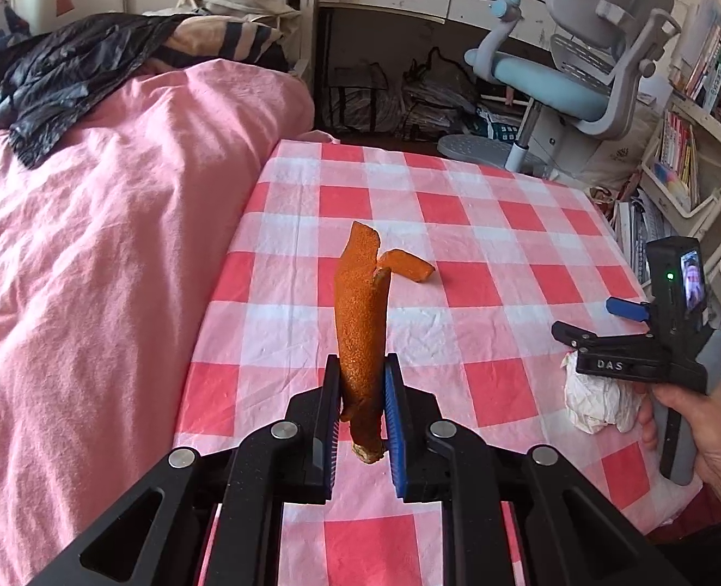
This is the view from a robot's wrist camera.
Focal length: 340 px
Going by depth from the camera, is pixel (90, 376) the nearer one relative to pixel (76, 220)? Return a boolean.
=> true
distance camera pixel (170, 147)
=> 30 cm
What's the z-distance of pixel (571, 374) from the camera?
=> 24 cm
Check whether the distance from the camera to pixel (501, 322) is below 10 cm. Return a boolean.
=> false
Let me know whether pixel (329, 450) is farther from the camera than 13 cm. Return a boolean.
=> false
Can you tell how far pixel (542, 428) is from the camera?
=> 22 cm
